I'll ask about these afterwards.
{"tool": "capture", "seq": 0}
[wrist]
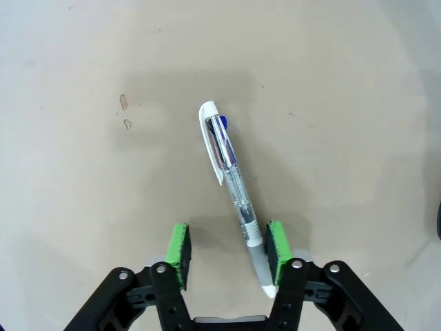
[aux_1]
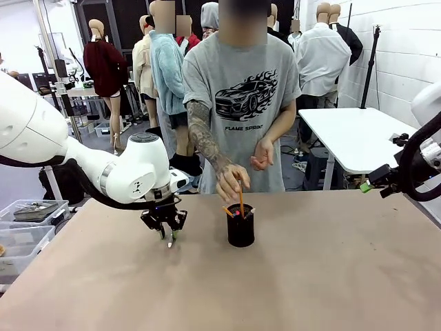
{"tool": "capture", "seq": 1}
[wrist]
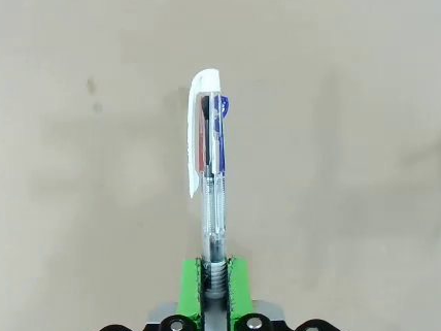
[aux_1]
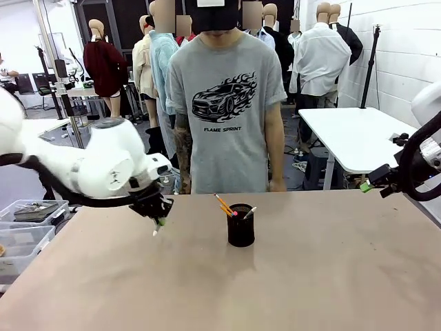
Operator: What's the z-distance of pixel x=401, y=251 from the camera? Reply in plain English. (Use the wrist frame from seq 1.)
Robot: Pixel x=401, y=251 has a depth from the camera of 251 mm.
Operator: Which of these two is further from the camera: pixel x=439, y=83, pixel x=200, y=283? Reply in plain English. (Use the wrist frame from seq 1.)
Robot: Of pixel x=439, y=83 and pixel x=200, y=283, the one sitting further away is pixel x=439, y=83.
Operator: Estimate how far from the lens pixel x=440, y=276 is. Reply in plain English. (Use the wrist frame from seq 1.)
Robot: The estimated depth of pixel x=440, y=276 from the camera is 256 mm.
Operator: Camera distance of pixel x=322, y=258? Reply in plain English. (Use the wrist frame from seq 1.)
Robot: In camera coordinates, pixel x=322, y=258 has a depth of 244 mm.
